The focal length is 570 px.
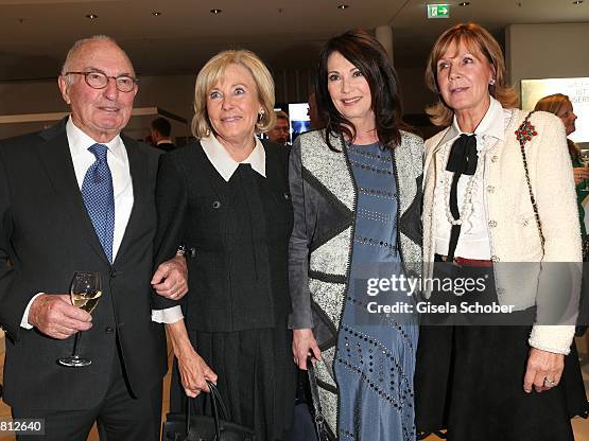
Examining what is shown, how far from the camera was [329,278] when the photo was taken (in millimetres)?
2031

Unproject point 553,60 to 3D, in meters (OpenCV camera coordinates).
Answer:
(5.58, -3.44, 12.20)

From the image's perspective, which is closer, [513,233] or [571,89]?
[513,233]

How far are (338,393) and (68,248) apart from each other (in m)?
1.06

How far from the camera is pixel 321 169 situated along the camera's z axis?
2062 millimetres

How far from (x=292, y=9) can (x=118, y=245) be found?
8890 millimetres

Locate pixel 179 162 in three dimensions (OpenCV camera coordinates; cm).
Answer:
(-40, -20, 201)

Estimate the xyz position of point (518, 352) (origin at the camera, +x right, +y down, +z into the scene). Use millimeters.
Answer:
(788, 465, 1994)

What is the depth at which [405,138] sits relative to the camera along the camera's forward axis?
7.08 feet

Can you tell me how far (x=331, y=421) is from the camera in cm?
208

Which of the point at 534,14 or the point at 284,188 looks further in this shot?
the point at 534,14

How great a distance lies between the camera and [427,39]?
43.5 feet

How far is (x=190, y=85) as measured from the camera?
1784cm

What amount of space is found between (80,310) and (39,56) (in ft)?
44.7

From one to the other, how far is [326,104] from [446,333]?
38.4 inches

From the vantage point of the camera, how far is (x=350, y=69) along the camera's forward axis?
203 centimetres

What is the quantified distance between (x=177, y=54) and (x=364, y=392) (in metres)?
13.2

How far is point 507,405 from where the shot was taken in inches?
78.9

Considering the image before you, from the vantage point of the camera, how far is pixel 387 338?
80.2 inches

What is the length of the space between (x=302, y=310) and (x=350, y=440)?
500 millimetres
